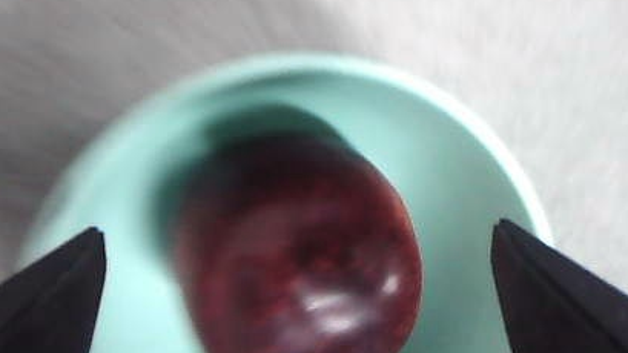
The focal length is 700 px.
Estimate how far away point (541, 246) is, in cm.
10.9
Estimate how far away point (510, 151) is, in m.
0.217
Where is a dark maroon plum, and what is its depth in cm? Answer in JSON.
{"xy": [298, 255], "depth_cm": 14.8}
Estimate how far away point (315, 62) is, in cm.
15.4
